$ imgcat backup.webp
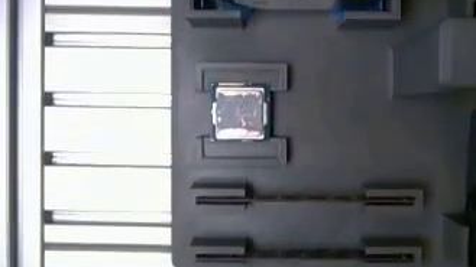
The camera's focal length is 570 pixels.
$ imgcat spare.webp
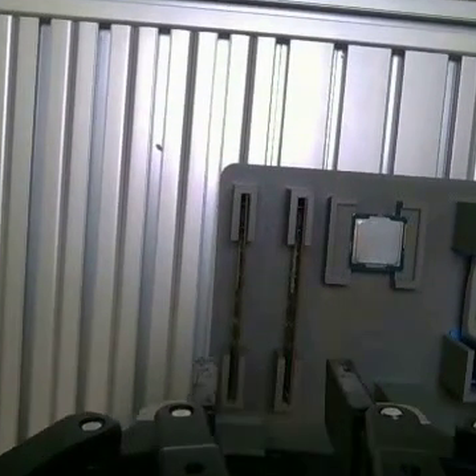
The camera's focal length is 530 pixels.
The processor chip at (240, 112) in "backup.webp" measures 3.5 centimetres across.
